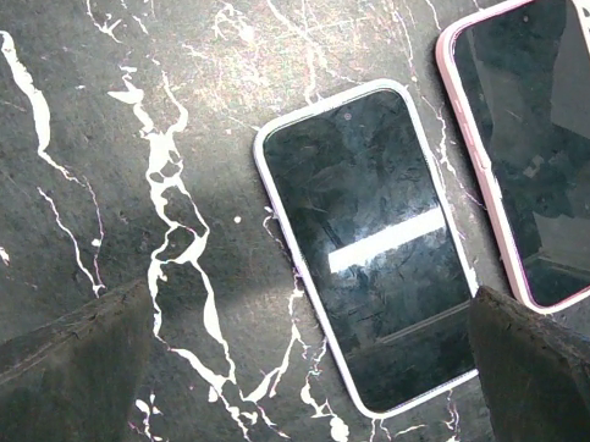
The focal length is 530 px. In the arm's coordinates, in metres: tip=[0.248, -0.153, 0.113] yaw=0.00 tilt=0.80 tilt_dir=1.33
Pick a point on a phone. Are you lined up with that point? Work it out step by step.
Phone: at (351, 178)
Where the gripper would land if it went straight down: (261, 249)
Error right in the picture ≈ 0.039 m
Error up in the picture ≈ 0.033 m
Picture right, in the arm's axes = (cos(yaw), sin(yaw)) = (cos(0.00), sin(0.00)) = (1.000, 0.000)
Picture up, in the arm's axes = (-sin(yaw), cos(yaw)) = (0.000, 1.000)
Move = error right × picture right + error up × picture up = 0.039 × (1.000, 0.000) + 0.033 × (0.000, 1.000) = (0.039, 0.033) m
New position = tip + move = (0.248, -0.153) + (0.039, 0.033) = (0.287, -0.120) m
Length of the move = √(0.039² + 0.033²) = 0.051 m
Lined up (within 0.02 m)? 0.051 ≥ 0.02, so no
